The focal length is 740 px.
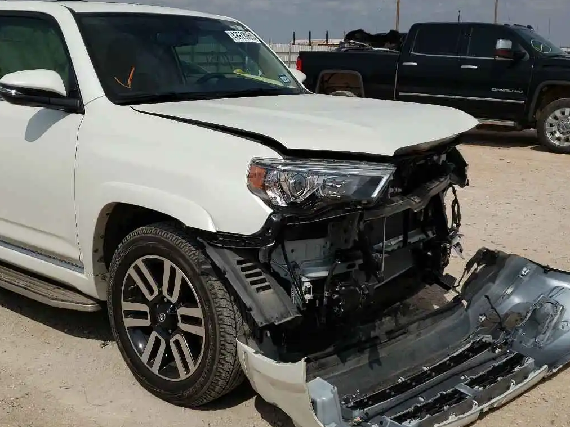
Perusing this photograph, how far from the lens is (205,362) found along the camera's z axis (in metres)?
3.45

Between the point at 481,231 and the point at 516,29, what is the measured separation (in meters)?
6.49

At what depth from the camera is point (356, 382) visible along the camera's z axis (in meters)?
3.56

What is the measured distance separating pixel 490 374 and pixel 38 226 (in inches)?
101

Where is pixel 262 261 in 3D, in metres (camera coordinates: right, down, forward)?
(-0.10, 0.21, 3.25)

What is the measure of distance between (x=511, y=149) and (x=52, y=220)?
32.3 ft

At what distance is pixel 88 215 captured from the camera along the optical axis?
12.6ft

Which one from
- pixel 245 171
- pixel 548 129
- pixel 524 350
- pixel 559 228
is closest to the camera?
pixel 245 171

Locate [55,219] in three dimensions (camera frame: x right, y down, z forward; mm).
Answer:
(-1259, 34, 4044)

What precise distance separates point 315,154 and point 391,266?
977 millimetres

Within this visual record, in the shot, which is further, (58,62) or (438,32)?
(438,32)

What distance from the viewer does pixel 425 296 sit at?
4715 millimetres

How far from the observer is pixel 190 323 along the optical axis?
11.6ft

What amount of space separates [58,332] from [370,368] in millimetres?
2098

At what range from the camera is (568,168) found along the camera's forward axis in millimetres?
10582

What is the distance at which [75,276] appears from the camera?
13.4 ft

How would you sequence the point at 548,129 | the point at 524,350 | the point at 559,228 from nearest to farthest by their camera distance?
the point at 524,350, the point at 559,228, the point at 548,129

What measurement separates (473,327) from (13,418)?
99.4 inches

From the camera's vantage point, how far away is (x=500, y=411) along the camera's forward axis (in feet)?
12.3

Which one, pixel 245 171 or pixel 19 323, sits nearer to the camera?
pixel 245 171

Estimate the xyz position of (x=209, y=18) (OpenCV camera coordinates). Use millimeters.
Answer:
(-506, -1303, 4953)

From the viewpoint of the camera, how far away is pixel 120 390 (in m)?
3.93

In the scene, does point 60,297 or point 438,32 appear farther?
point 438,32
